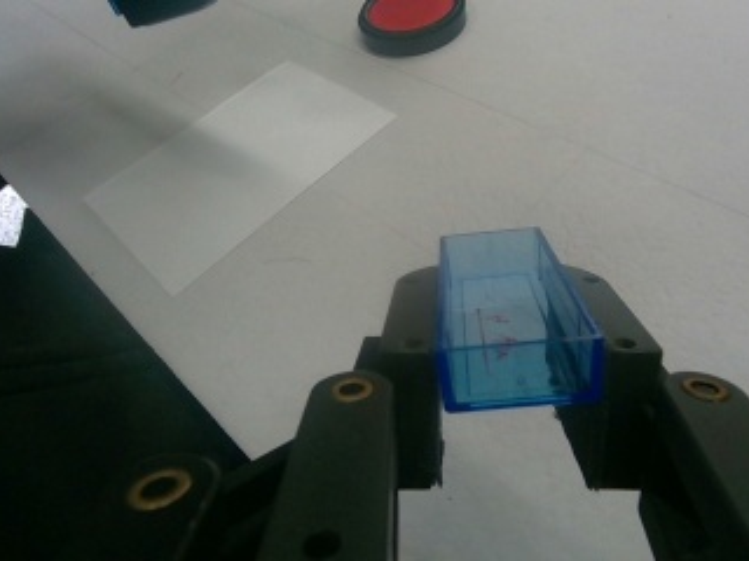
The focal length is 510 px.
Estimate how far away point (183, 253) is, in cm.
24.8
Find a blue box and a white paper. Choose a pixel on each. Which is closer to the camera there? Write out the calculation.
Blue box: at (518, 347), depth ≈ 7.5 cm
White paper: at (202, 192), depth ≈ 27.0 cm
Compare the depths: 7.5 < 27.0
Answer: blue box
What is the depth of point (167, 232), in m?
0.26
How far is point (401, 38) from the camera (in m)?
0.30
